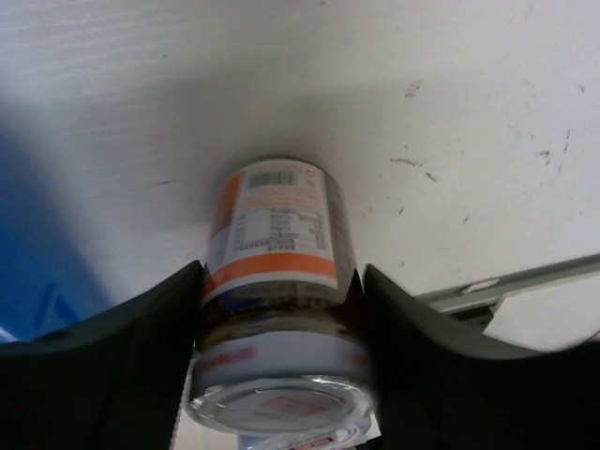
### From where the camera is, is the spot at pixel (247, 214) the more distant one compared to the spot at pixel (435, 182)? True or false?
False

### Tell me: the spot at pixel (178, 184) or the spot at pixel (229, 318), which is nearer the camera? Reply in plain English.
The spot at pixel (229, 318), it seems.

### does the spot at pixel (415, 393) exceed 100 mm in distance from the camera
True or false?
False

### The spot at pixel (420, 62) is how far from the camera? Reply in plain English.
The depth is 144 mm.

